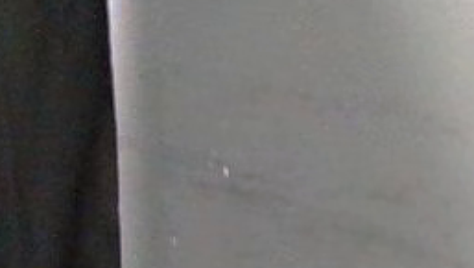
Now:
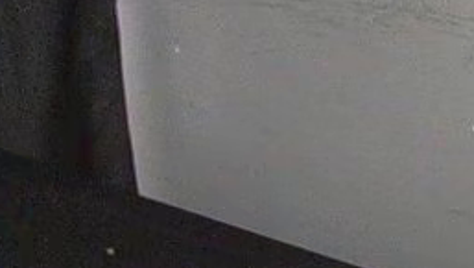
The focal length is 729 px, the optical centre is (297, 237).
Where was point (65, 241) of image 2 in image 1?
out of view
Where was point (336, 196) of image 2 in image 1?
out of view
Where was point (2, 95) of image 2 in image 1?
out of view
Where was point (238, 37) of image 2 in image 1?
[230, 238]
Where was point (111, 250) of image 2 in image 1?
out of view
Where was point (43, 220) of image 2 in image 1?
out of view
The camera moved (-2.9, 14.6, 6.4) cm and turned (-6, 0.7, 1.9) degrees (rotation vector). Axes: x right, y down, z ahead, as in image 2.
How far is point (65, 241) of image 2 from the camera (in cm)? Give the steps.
Same point in image 1: out of view, so can't triangulate
Depth ~ 50.9 cm
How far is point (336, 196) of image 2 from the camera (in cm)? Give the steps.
Same point in image 1: out of view, so can't triangulate
Depth ~ 86.1 cm
